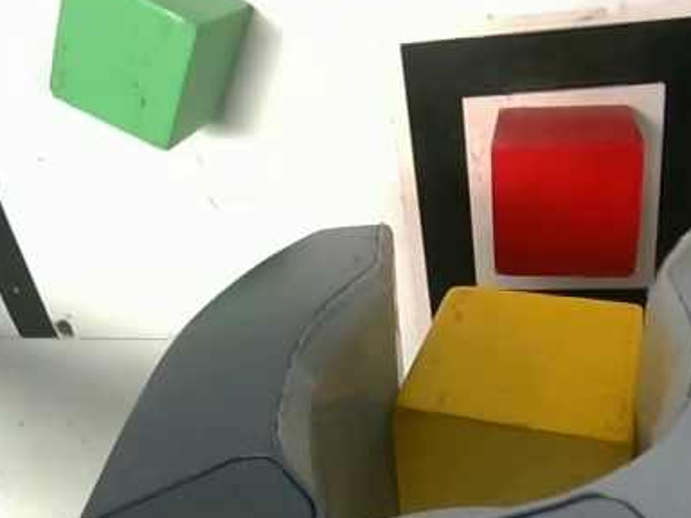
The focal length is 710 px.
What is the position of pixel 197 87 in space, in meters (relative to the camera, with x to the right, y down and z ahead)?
(-0.044, -0.051, 0.217)

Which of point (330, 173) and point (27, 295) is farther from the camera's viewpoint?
point (27, 295)

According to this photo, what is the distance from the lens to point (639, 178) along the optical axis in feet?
0.596

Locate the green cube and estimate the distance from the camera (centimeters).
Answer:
[146,45], 20.3 centimeters

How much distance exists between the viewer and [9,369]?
0.335 m

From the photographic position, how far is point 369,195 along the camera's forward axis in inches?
9.83

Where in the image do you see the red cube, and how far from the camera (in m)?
[565, 187], 0.188 m

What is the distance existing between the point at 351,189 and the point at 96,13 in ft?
0.316

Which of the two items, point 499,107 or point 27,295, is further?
point 27,295

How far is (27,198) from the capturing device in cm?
28.8

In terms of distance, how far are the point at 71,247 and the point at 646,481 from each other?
0.271 metres

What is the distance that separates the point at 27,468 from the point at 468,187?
0.277 meters

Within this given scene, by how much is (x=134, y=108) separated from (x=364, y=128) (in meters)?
0.073

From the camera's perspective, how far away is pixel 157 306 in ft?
0.972

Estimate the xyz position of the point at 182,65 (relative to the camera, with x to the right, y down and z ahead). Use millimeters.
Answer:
(-45, -54, 203)

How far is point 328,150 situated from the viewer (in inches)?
9.68

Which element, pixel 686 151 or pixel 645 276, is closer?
pixel 686 151

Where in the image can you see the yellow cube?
(520, 389)

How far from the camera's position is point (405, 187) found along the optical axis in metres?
0.245

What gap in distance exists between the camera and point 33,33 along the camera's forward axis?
0.834ft
